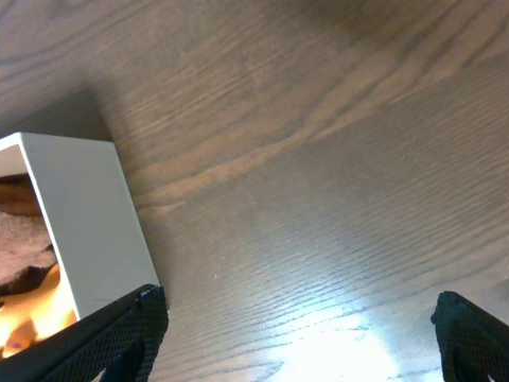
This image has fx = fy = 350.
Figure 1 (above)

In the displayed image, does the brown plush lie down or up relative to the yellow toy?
Up
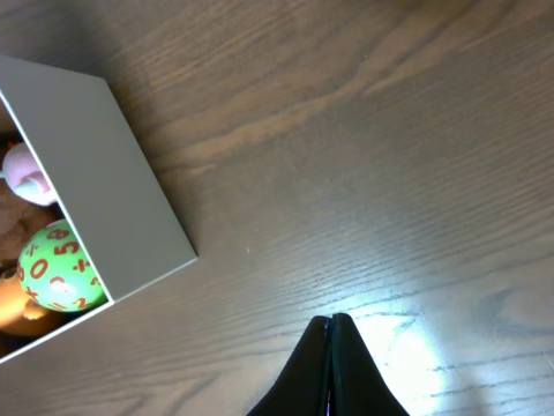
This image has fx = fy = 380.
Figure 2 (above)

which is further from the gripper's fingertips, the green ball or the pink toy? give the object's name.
The pink toy
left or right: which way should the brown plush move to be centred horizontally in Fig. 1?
Right
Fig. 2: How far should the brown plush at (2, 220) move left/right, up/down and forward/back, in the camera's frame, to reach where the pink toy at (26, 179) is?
22mm right, 32mm up and 4mm back
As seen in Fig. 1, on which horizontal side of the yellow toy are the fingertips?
Right
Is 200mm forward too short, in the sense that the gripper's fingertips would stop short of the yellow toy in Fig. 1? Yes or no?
No
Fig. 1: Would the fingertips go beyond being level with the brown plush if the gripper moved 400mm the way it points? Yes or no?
Yes
